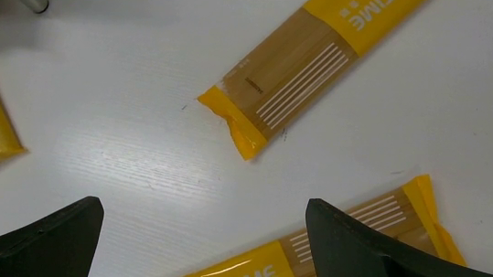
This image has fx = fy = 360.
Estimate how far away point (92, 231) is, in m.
0.14
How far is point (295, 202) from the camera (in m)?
0.38
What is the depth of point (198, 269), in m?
0.38
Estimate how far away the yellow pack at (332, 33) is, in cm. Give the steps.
Real size ≈ 8.4 cm
Edge pixels: (306, 3), (357, 60)
Apparent size = √((357 − 306)² + (60 − 3)²) = 76 px
Distance from the camera = focal length × real size / apparent size = 360 × 8.4 / 76 = 39.8 cm
